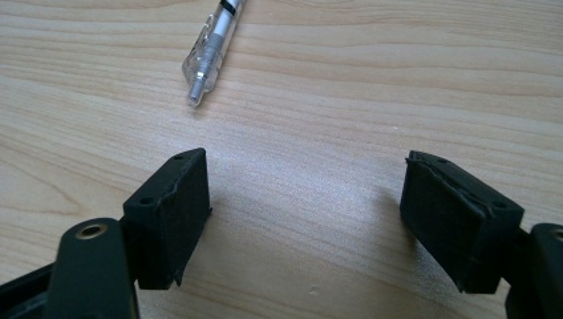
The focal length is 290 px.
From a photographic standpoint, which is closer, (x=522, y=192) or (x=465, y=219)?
(x=465, y=219)

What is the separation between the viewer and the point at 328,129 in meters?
0.12

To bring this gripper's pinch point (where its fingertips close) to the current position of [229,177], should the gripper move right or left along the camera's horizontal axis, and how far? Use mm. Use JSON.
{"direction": "left", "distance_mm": 29}

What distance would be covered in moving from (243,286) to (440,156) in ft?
0.29

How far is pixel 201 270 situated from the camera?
0.10m

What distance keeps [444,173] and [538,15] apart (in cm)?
15.3

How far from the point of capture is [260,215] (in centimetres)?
10.4

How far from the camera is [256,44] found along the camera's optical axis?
0.474ft

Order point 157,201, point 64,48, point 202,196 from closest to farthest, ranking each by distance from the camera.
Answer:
point 157,201 < point 202,196 < point 64,48

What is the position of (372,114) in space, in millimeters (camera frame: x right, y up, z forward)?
(39, 19, 125)

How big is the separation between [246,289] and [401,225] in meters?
0.06

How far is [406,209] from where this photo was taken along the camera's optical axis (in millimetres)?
94

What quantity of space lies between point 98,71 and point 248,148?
3.32 inches

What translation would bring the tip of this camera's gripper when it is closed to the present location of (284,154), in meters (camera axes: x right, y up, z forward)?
(-0.007, 0.008, 0.003)

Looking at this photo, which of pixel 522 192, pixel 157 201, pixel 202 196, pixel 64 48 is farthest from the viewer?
pixel 64 48

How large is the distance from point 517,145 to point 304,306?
0.11 meters

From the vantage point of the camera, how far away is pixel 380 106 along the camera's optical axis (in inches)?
4.98

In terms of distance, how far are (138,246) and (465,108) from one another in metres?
0.14

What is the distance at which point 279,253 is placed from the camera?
9.8cm

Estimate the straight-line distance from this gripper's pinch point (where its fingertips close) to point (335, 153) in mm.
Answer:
16

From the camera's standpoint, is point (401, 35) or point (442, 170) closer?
point (442, 170)

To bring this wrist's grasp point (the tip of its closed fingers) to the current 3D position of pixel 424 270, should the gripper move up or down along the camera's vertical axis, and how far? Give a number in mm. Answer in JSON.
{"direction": "down", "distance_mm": 30}

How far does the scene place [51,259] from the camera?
0.315 feet

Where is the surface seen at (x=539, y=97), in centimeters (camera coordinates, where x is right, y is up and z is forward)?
(11.7, 2.8, 13.0)

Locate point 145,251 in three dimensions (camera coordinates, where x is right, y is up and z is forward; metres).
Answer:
(-0.030, -0.021, 0.064)

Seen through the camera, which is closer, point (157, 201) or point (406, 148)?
point (157, 201)

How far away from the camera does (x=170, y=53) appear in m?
0.14
